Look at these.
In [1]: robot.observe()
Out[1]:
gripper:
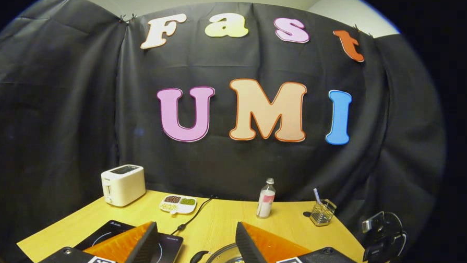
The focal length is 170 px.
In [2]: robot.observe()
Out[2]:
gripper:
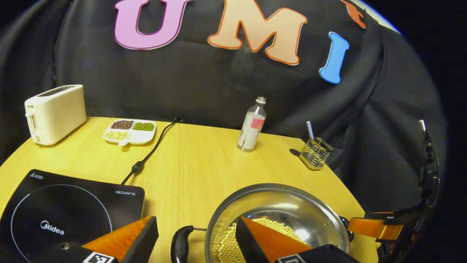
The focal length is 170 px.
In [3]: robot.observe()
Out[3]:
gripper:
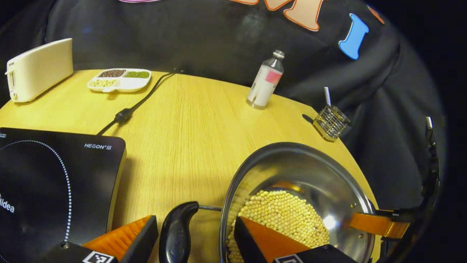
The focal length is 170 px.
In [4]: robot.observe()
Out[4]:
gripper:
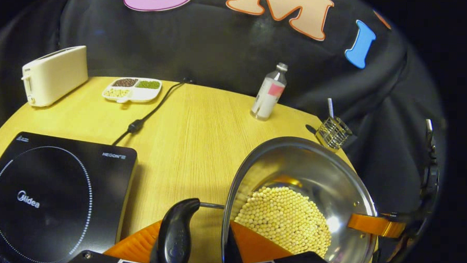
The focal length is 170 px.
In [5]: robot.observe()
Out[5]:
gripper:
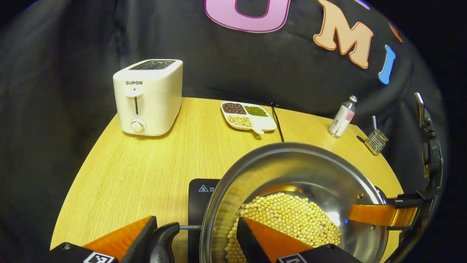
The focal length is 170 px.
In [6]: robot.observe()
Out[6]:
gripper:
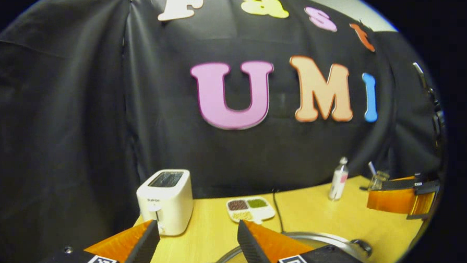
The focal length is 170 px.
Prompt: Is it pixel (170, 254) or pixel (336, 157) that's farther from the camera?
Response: pixel (336, 157)

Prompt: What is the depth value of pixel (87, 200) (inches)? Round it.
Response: 12 inches

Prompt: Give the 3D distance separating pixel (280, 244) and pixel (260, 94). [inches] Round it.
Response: 24 inches

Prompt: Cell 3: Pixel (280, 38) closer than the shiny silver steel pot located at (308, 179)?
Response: nope

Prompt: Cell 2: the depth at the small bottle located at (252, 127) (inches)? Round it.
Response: 19 inches

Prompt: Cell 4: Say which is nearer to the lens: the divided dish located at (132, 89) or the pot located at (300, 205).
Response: the pot

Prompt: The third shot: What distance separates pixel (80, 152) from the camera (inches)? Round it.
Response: 5 inches

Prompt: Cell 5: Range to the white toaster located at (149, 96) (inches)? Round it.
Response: 11 inches

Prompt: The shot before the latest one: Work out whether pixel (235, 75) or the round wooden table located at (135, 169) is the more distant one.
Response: pixel (235, 75)

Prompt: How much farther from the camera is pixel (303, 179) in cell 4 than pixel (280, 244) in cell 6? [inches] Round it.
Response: 6 inches

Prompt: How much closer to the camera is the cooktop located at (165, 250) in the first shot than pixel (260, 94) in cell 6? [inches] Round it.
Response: 14 inches

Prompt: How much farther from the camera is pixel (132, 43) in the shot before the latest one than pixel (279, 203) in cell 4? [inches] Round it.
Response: 9 inches

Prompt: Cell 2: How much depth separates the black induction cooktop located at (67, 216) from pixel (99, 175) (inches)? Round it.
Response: 6 inches

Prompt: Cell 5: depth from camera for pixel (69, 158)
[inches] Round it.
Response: 11 inches

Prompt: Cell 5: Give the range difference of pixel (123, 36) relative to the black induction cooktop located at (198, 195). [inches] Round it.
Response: 8 inches

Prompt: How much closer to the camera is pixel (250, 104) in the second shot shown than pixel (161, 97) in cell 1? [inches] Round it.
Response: 6 inches

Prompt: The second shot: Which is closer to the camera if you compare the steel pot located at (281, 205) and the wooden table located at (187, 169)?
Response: the steel pot

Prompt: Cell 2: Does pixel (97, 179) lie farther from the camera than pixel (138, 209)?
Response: yep

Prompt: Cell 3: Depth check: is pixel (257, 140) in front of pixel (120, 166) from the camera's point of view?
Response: nope

